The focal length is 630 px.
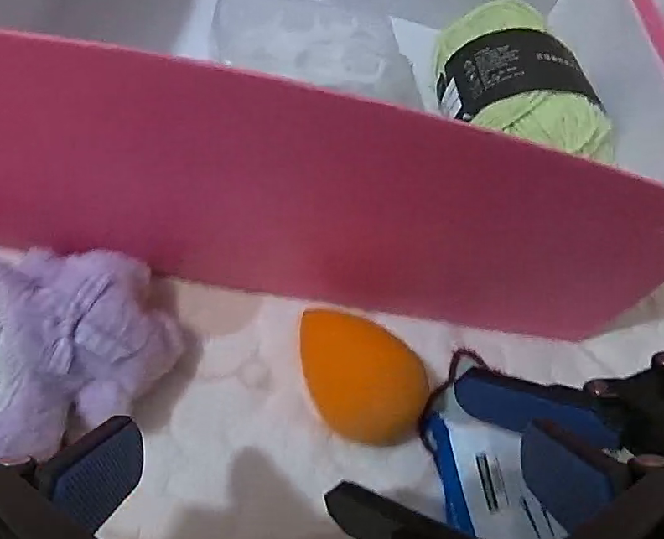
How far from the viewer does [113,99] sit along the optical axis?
0.495 feet

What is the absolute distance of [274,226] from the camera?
200mm

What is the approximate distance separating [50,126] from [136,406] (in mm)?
98

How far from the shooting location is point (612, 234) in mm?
194

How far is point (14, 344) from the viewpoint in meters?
0.17

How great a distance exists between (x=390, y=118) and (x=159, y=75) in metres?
0.06

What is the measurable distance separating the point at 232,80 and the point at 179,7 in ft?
0.65

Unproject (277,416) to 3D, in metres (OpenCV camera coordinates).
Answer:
(-0.019, 0.052, 0.216)

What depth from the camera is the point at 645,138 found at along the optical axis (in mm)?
246

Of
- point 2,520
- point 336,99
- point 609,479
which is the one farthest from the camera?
point 336,99

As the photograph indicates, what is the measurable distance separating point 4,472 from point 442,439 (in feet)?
0.54

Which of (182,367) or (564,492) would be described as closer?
(564,492)

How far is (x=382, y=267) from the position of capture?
0.716ft

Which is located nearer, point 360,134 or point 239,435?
point 360,134

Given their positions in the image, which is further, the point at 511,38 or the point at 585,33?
the point at 585,33

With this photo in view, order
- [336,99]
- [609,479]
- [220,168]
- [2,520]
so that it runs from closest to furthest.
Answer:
1. [2,520]
2. [609,479]
3. [336,99]
4. [220,168]

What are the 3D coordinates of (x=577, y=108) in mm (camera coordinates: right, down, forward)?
(101, -66, 238)

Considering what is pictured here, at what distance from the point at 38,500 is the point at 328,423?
0.453 feet

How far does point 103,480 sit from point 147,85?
0.09 metres

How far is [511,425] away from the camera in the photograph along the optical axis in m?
0.20

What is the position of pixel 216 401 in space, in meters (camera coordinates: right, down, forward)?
(-0.040, 0.046, 0.213)

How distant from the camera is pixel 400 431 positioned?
0.21 meters

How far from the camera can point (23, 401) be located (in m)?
0.16
